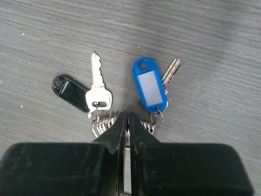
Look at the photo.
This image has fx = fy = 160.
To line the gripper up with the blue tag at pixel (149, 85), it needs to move 1.8 cm to the right.
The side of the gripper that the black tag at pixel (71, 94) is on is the left.
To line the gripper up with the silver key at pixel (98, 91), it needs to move 2.8 cm to the left.
